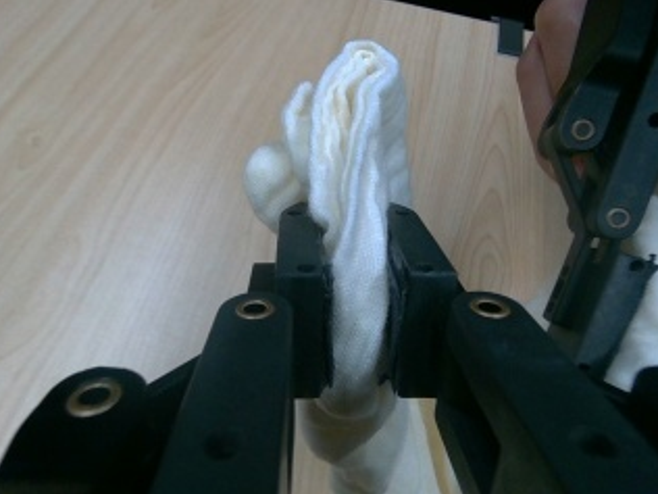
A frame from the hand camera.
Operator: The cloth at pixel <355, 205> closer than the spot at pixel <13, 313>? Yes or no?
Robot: Yes.
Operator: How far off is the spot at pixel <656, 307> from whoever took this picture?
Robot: 0.105 m.
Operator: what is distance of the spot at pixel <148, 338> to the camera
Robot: 0.234 m.
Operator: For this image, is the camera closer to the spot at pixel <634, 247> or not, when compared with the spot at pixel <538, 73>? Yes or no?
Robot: Yes.
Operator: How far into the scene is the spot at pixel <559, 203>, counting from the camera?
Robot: 0.300 m.
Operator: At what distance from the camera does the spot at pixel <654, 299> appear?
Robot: 0.106 m.
